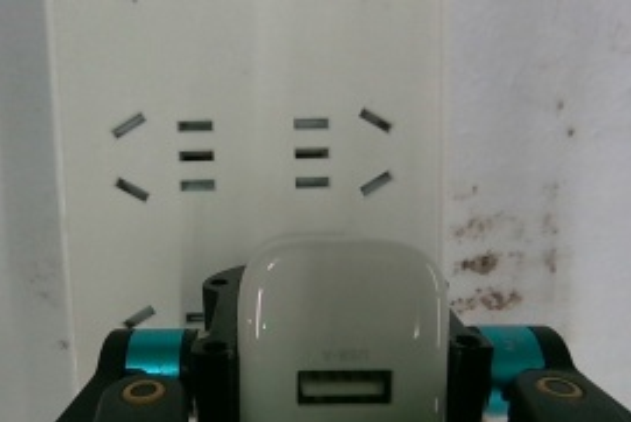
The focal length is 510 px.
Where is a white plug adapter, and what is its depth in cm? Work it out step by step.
Pixel: (345, 308)
Endpoints: (240, 398), (443, 398)
Apparent size = 443 - 240 = 203 px
True size ≈ 3.1 cm
Depth = focal length * true size / apparent size = 510 * 3.1 / 203 = 7.8 cm
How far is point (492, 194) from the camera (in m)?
0.142
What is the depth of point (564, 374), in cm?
7.5
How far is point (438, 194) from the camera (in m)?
0.113
